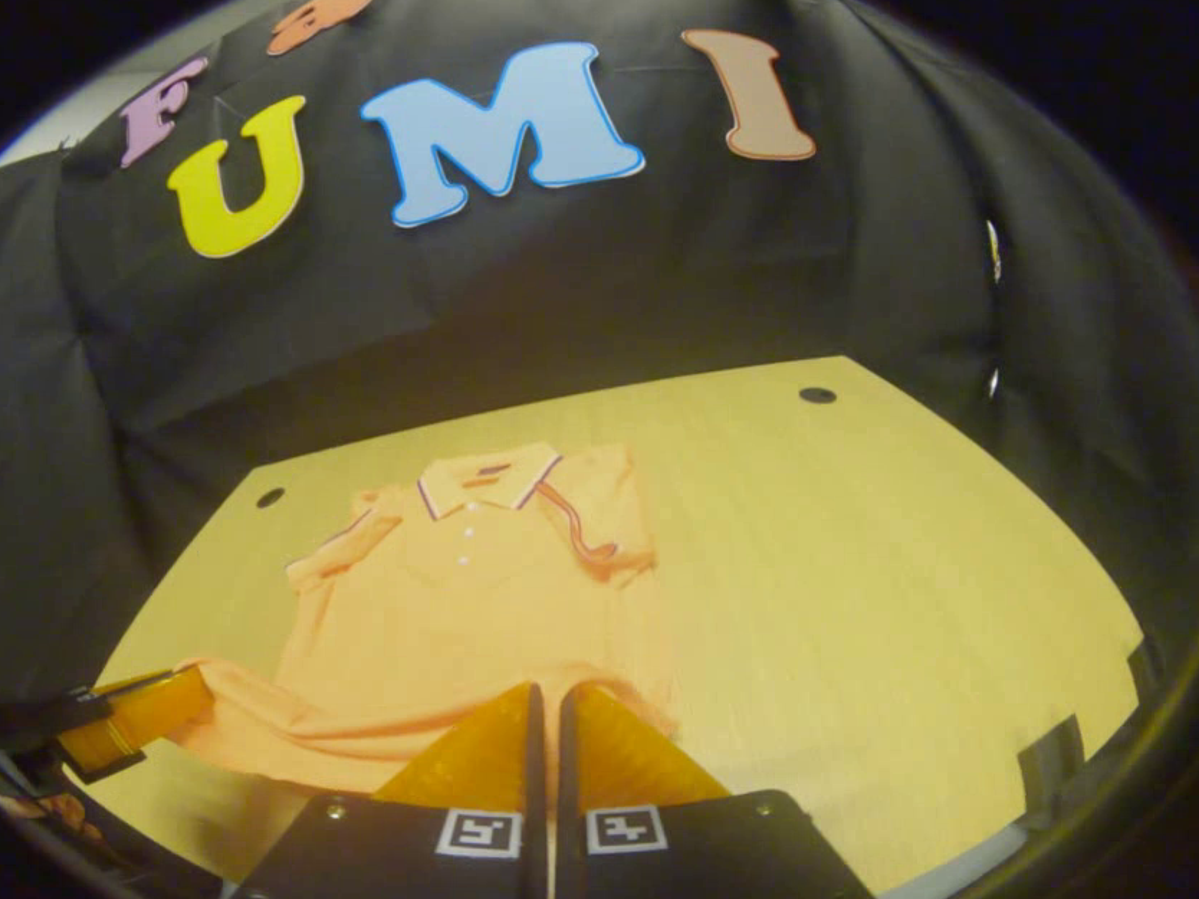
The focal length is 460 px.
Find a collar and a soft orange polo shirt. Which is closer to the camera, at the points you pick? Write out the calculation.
Collar: at (509, 472), depth ≈ 53.7 cm
Soft orange polo shirt: at (478, 590), depth ≈ 39.2 cm
Compare the depths: 39.2 < 53.7
Closer: soft orange polo shirt
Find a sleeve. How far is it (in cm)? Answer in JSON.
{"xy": [350, 544], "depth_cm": 45.5}
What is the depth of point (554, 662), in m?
0.313
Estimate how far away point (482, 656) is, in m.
0.330
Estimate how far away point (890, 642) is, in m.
0.250
